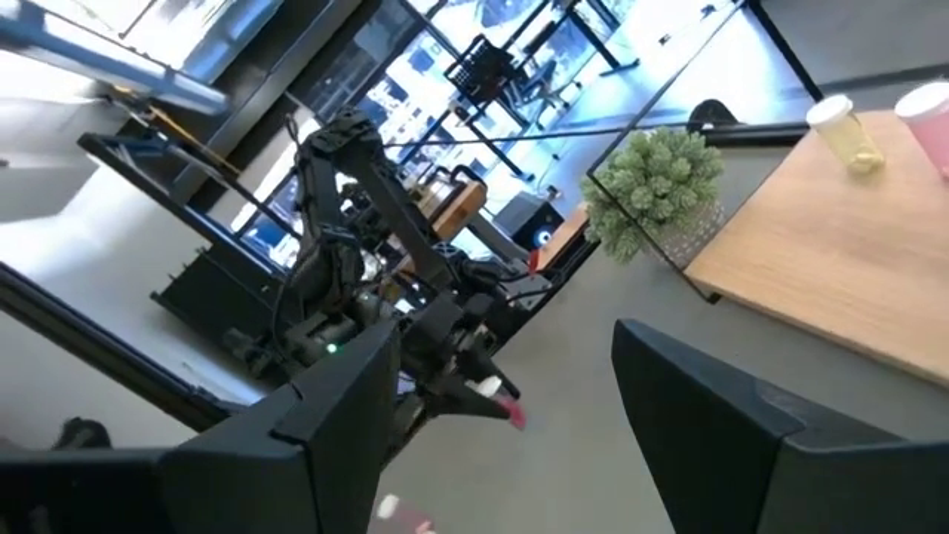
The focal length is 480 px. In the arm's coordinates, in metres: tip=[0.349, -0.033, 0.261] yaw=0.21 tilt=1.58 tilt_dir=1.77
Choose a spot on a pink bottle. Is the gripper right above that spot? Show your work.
Pink bottle: pixel (924, 104)
Where the gripper would land: below the picture
Error right in the picture ~ 0.214 m
Error up in the picture ~ 0.201 m
Picture right, in the arm's axes = (cos(yaw), sin(yaw)) = (cos(0.21), sin(0.21)) = (0.978, 0.208)
Picture up, in the arm's axes = (-sin(yaw), cos(yaw)) = (-0.208, 0.978)
Move = error right * picture right + error up * picture up = 0.214 * (0.978, 0.208) + 0.201 * (-0.208, 0.978) = (0.167, 0.241) m
New position = tip + move = (0.349, -0.033) + (0.167, 0.241) = (0.516, 0.208) m
Length of the move = sqrt(0.167**2 + 0.241**2) = 0.293 m
Lined up (within 0.02 m)? 0.293 >= 0.02, so no
